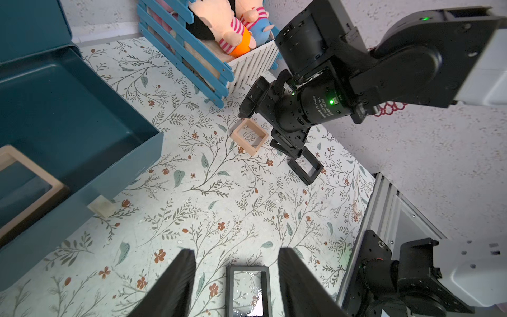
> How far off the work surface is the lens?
The camera is at 322 millimeters.
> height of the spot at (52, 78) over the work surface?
Its height is 76 millimeters.
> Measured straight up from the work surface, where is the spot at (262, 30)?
Its height is 112 millimeters.
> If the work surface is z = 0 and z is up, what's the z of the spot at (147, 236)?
It's 0 millimeters up.
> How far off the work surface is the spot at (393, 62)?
It's 284 millimeters up.
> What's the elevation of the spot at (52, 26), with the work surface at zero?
It's 163 millimeters up.
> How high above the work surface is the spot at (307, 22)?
It's 260 millimeters up.
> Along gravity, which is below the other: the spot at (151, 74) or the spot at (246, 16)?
It's the spot at (151, 74).
